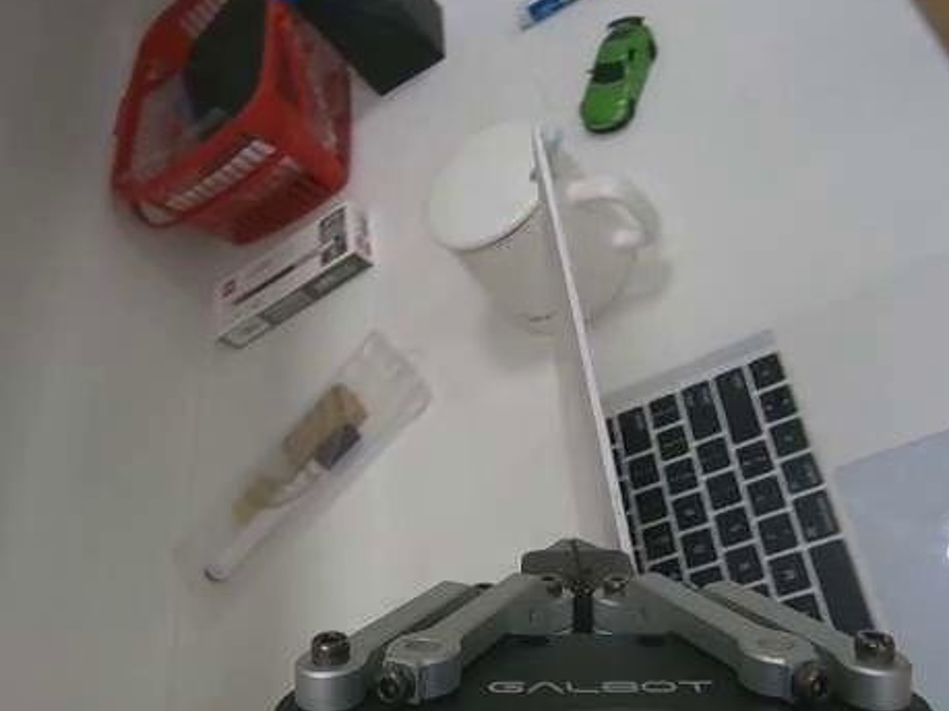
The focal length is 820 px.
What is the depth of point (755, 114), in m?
0.487
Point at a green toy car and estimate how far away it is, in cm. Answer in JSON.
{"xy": [627, 50], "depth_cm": 53.6}
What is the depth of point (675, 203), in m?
0.491
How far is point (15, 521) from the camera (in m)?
0.492
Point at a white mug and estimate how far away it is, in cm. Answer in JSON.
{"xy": [484, 205], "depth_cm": 43.1}
